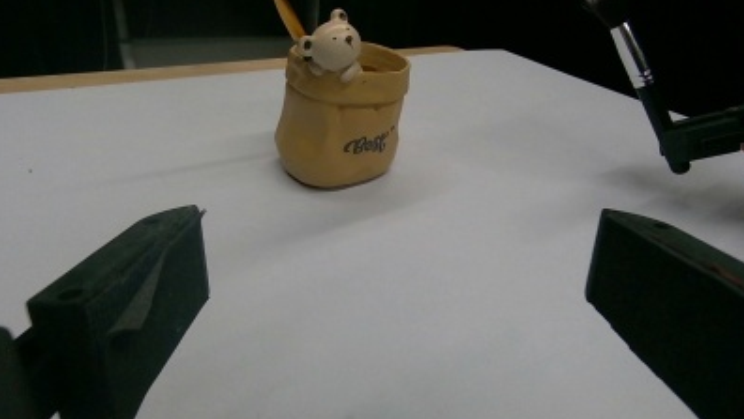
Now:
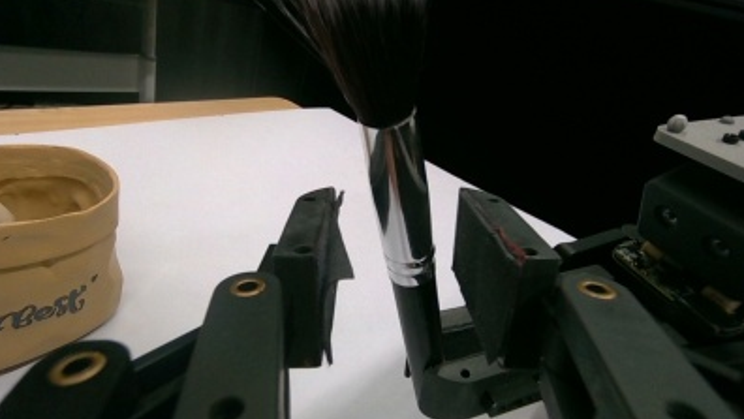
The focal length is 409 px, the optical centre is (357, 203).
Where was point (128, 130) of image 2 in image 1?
hidden
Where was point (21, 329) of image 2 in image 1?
[356, 155]
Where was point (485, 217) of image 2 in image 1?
on the gripper
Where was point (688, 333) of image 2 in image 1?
out of view
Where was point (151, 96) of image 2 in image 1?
hidden
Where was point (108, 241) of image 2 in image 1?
[400, 102]
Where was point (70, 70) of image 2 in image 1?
[250, 53]
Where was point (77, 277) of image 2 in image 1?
[386, 123]
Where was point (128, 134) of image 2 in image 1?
hidden
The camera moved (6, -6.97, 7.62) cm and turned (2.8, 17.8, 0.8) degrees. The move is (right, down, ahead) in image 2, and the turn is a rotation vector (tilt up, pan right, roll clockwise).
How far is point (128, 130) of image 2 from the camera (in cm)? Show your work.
Same point in image 1: hidden, so can't triangulate
Depth ≈ 39.7 cm
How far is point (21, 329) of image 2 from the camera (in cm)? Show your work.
Same point in image 1: (356, 155)
Lens distortion: small
With the camera's turn undone = (356, 155) rotated by (-2.8, -17.8, -0.8) degrees = (224, 174)
Parallax in x = 224 - 21 = 203 px
Pixels from centre = 224 - 357 = -133 px
Depth = (focal length * move right - pixels from centre * move ahead) / parallax = (409 * 6 - (-133) * 7.62) / 203 = (2454 - (-1013.46)) / 203 = 3467.46 / 203 = 17.1 cm
